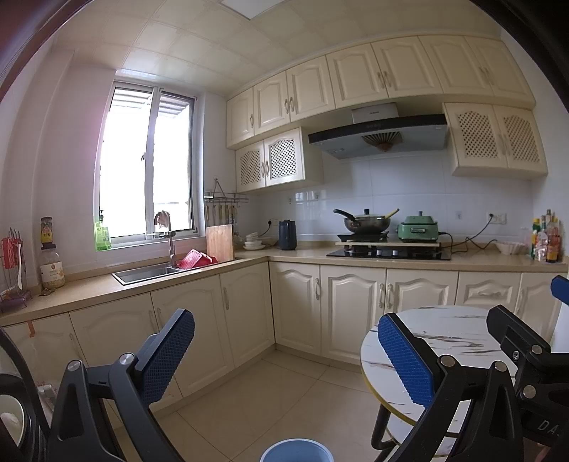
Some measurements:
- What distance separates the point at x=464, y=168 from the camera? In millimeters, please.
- 1096 millimeters
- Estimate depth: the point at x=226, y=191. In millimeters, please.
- 2028 millimeters
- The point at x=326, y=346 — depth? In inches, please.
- 60.8 inches
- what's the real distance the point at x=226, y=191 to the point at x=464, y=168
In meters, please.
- 1.967 meters
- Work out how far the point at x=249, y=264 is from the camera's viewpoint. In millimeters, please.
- 1509 millimeters
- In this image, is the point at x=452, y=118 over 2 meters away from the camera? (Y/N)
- N
